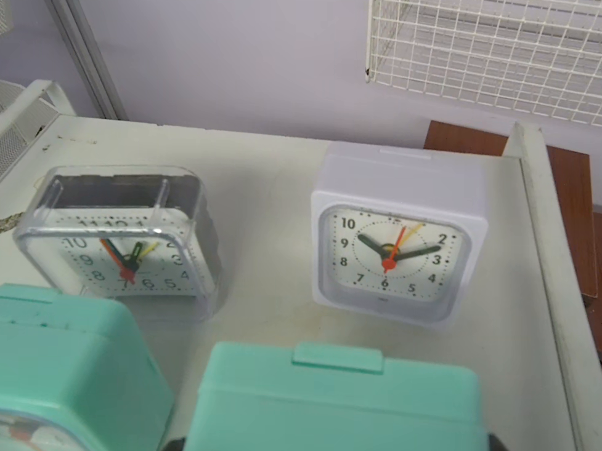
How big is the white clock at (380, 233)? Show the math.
True span ~ 5.9 cm
Opposite edges: (312, 227), (483, 243)
Span in the image = sqrt((483 - 312)**2 + (243 - 227)**2) = 172 px
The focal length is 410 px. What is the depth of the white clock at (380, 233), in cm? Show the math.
Depth = focal length * true span / span in the image = 410 * 5.9 / 172 = 14.1 cm
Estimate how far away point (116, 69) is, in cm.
65.9
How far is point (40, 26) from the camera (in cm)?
58.3
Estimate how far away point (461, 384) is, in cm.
8.3
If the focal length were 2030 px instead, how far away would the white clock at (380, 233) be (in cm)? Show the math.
Depth = focal length * true span / span in the image = 2030 * 5.9 / 172 = 69.6 cm
